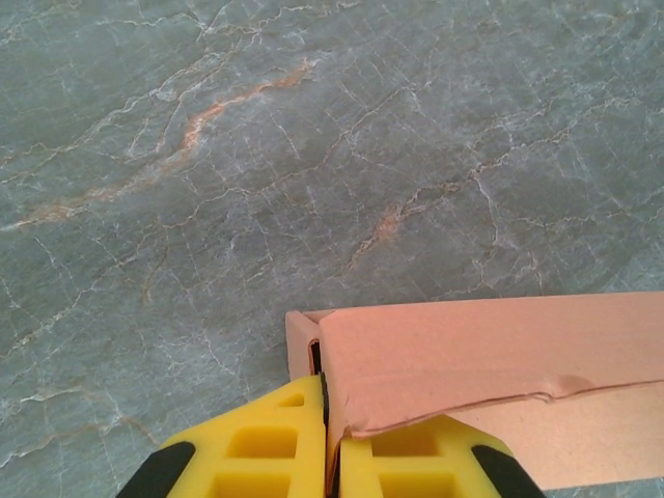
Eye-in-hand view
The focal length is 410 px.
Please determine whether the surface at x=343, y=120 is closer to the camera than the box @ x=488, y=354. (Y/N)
N
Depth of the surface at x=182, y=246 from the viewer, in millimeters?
199 millimeters
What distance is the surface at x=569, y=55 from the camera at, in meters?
0.263 meters
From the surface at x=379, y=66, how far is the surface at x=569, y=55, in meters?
0.130 meters
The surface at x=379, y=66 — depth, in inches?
9.4 inches
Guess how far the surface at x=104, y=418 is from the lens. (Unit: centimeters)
17.7 centimeters
